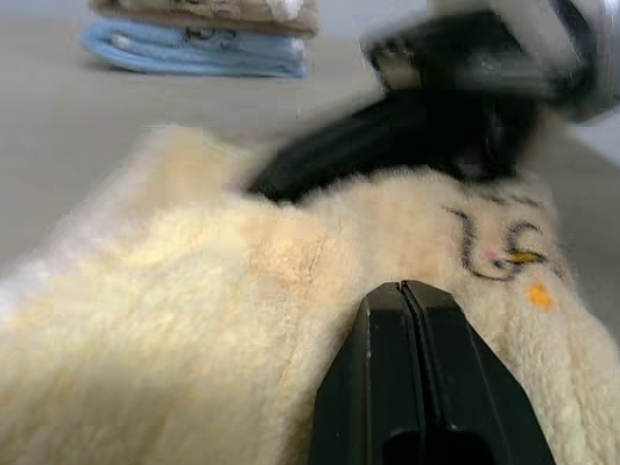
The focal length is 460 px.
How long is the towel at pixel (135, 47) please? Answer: 0.158 meters
